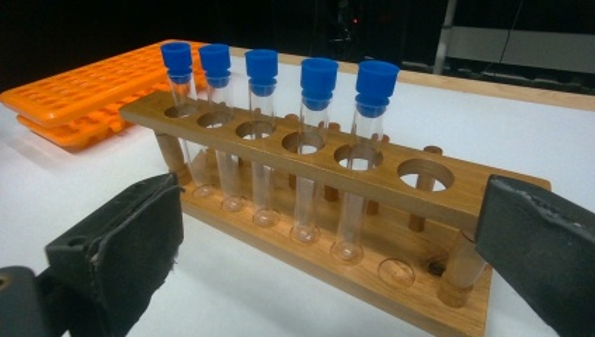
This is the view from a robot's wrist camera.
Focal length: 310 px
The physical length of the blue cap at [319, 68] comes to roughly 0.9 inches.
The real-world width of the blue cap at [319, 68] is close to 0.6 inches.
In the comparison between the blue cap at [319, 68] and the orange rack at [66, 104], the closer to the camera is the blue cap.
